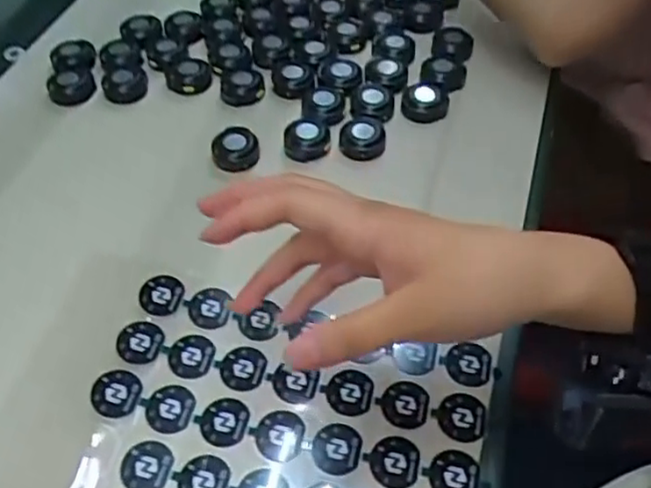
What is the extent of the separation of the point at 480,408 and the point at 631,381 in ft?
0.250

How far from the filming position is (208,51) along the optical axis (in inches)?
19.58

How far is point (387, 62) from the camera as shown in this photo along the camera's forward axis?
46.8 cm

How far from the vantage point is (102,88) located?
1.523ft

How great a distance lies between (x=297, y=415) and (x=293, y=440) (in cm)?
1.2

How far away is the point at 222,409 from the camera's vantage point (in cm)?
32.7

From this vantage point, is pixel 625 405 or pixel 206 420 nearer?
pixel 625 405

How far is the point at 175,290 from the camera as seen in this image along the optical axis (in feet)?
1.195

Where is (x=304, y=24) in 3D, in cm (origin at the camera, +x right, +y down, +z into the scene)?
(-1.6, -16.2, 50.2)

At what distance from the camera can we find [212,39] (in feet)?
1.640

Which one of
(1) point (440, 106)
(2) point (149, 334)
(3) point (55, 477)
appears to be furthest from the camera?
(1) point (440, 106)

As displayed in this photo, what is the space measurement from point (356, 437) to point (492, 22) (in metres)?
0.349

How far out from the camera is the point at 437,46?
483 millimetres

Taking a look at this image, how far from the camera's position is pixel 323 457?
313mm

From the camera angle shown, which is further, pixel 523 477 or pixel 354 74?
pixel 354 74

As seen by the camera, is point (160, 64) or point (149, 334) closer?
point (149, 334)

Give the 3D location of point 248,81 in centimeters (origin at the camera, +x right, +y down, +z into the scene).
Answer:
(-5.2, -11.1, 46.4)

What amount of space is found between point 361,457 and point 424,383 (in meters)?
0.050

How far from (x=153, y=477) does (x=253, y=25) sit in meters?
0.342

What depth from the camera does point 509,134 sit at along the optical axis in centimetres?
48.8

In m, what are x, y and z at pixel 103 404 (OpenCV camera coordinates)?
(-0.106, 0.076, 0.324)

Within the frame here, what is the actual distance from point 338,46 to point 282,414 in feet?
0.907

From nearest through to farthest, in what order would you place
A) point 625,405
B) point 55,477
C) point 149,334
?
point 625,405 < point 55,477 < point 149,334
